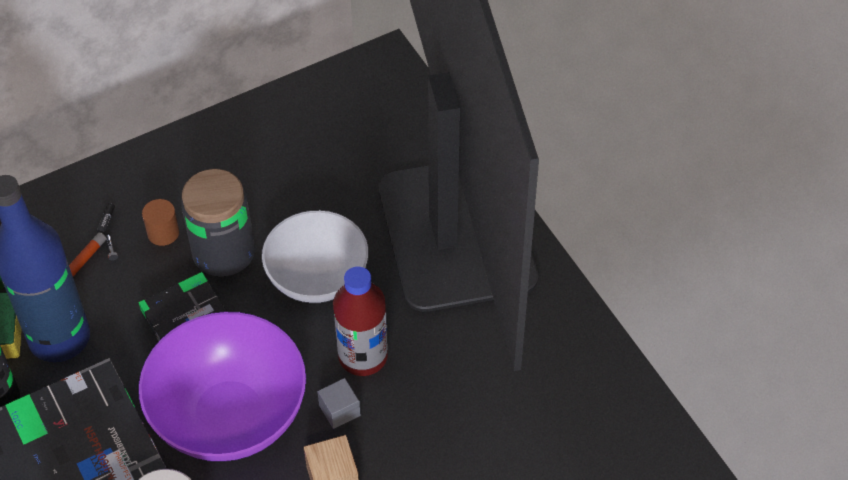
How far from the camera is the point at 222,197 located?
1.876 metres

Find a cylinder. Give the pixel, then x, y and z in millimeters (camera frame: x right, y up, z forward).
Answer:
(160, 222), at (-330, 22, 1959)

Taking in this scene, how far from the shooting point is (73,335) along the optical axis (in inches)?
73.53

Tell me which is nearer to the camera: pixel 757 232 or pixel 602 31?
pixel 757 232

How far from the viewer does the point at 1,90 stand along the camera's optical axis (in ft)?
7.093

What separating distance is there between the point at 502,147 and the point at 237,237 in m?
0.486

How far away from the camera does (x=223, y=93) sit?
7.877ft

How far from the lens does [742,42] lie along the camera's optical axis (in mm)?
3264

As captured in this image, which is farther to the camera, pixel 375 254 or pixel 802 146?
pixel 802 146

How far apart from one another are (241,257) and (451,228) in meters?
0.263

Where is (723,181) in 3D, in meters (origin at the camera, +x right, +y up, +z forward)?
(0.584, 0.114, 3.052)

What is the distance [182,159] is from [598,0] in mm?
1495

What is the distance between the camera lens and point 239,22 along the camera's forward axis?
230.3 cm

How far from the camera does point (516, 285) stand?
1.596 metres

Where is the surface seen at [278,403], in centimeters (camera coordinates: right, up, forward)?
(-17.1, -19.3, 184.4)

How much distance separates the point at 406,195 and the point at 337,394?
12.63 inches

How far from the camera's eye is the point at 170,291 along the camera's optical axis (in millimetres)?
1919

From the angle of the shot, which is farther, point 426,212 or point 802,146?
point 802,146

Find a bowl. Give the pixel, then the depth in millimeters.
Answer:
(313, 254), 1978 millimeters
